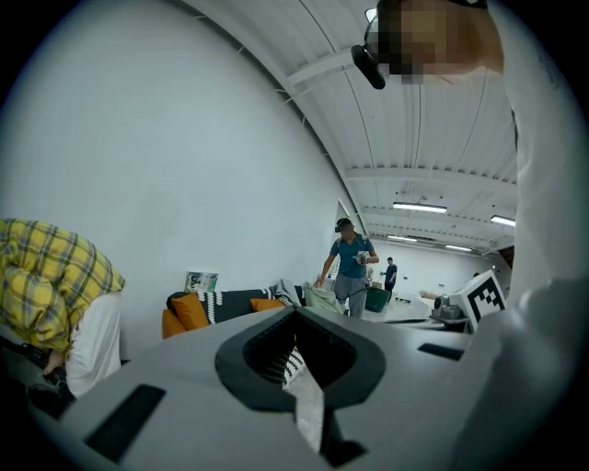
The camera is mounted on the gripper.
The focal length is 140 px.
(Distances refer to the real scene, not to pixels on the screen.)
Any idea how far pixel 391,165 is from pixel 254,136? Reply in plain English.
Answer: I get 2.38 meters.
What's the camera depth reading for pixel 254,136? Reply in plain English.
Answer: The camera is 1.04 meters from pixel 254,136.
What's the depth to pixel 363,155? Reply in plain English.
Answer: Maybe 2.11 meters.
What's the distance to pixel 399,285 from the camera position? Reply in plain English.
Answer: I'd say 4.76 meters.
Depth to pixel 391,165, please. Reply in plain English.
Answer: Maybe 2.06 meters.
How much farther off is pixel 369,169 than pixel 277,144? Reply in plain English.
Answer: 1.05 meters, approximately.
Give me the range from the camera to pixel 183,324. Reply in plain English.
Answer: Approximately 0.57 meters.
